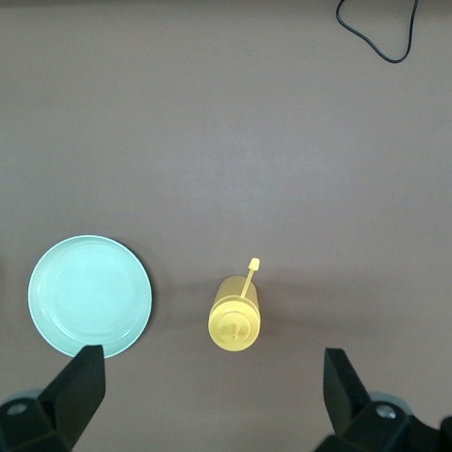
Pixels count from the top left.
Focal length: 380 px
Measure the sideways offset of the yellow squeeze bottle from the jaws.

Maybe 0.4cm to the right.

